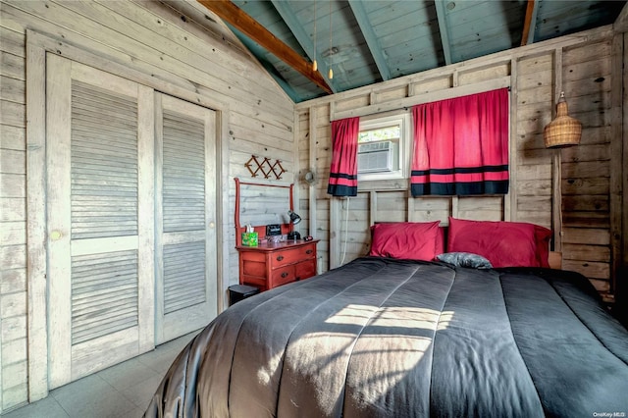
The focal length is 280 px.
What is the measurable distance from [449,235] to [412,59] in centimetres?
181

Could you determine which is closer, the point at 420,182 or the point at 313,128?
the point at 420,182

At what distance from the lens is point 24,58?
166 centimetres

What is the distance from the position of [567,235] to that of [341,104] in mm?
2587

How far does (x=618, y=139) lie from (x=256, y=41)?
9.51ft

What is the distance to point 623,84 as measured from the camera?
6.93 feet

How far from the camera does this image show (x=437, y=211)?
2.84 m

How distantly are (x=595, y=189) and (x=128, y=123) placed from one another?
145 inches

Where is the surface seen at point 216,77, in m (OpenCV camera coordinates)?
(-0.96, -1.30, 2.77)

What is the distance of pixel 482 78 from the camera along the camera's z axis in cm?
269

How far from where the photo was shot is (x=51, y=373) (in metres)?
1.75

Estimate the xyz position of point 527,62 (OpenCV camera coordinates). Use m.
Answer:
(1.88, -1.29, 2.48)

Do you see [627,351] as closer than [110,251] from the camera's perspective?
Yes

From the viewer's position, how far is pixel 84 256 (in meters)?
1.92

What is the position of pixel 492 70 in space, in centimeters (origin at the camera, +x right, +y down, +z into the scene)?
(167, -130, 264)

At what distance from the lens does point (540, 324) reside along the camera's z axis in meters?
1.03

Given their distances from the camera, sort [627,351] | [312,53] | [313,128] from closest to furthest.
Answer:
[627,351] → [312,53] → [313,128]

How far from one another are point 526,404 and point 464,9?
281 cm

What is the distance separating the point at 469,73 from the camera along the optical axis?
8.98ft

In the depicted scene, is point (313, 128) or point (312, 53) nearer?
point (312, 53)

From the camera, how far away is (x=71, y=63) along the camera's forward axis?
1.85m

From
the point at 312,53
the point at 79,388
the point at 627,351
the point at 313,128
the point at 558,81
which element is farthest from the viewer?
the point at 313,128

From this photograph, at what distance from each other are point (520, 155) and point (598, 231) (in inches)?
32.2
